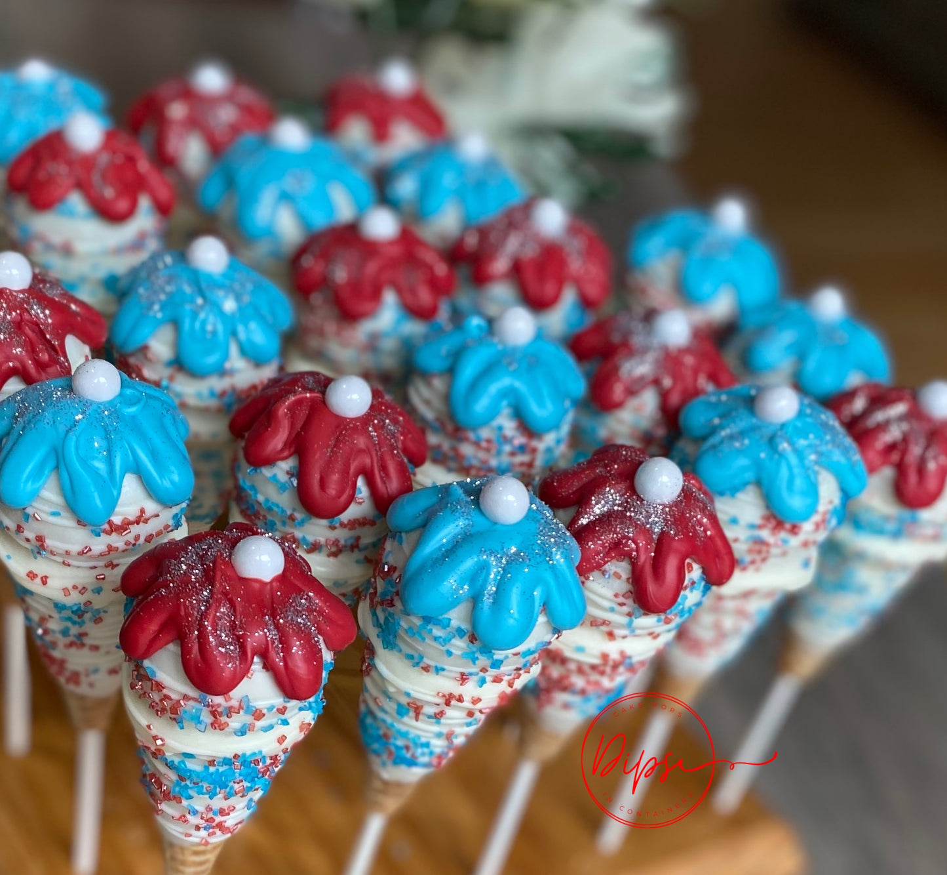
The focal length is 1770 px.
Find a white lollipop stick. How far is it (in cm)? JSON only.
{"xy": [627, 783], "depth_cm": 42.2}
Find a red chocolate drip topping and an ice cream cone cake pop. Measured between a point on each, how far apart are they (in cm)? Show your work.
Red chocolate drip topping: pixel (233, 613), depth: about 29.4 cm
Ice cream cone cake pop: pixel (762, 530), depth: about 35.2 cm
Difference across the image: about 9.8 cm
Depth difference = 35.2 - 29.4 = 5.8 cm
Straight-line distance = sqrt(difference across the image^2 + depth difference^2) = sqrt(9.8^2 + 5.8^2) = 11.4 cm
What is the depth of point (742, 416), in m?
0.355
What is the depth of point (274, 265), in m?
0.417
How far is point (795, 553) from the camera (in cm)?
36.1
